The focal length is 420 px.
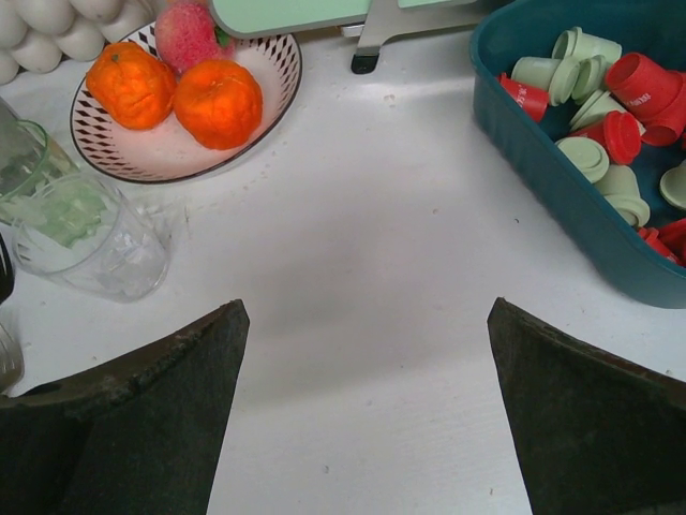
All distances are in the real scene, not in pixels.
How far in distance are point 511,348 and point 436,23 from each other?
0.330 metres

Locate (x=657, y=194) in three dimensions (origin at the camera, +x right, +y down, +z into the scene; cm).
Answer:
(21.6, -4.4, 28.5)

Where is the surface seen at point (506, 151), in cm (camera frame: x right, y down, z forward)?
(12.0, -7.9, 30.7)

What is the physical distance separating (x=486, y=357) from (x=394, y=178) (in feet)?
0.493

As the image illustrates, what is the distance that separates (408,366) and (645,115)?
0.235 m

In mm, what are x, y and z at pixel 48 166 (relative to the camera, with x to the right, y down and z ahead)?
(-206, -64, 289)

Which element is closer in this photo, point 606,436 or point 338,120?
point 606,436

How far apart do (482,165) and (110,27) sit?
390mm

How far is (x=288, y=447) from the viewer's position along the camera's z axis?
25.5 centimetres

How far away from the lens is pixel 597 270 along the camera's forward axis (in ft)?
0.903

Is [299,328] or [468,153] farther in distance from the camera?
[468,153]

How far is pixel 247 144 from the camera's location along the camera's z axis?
0.349m

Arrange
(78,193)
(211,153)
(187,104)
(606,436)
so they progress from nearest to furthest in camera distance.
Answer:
(606,436)
(78,193)
(187,104)
(211,153)

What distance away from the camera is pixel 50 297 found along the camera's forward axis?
1.073ft

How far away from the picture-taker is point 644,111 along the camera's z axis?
0.921ft

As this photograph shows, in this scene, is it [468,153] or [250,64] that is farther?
[250,64]

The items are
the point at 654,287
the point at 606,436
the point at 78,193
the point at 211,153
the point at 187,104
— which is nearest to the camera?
the point at 606,436

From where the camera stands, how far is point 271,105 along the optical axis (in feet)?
1.206

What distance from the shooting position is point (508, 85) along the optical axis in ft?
1.020

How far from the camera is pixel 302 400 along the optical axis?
266 mm

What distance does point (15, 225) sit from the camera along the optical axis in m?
0.264

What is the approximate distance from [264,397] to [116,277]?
125 millimetres
